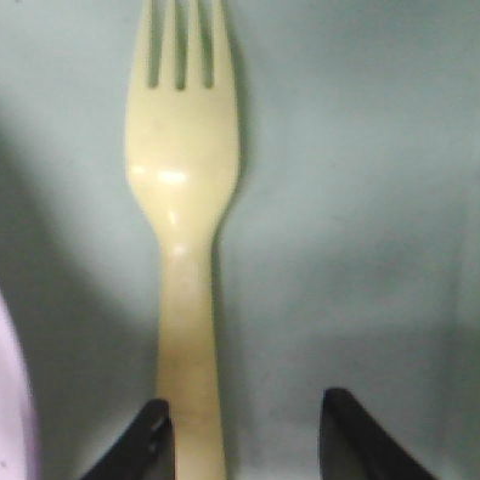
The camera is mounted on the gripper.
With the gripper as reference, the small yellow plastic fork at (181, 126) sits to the left.
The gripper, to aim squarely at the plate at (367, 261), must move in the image up.
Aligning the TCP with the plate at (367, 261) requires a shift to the right.
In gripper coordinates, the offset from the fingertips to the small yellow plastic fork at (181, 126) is 0.018 m left, 0.055 m up and 0.043 m forward.
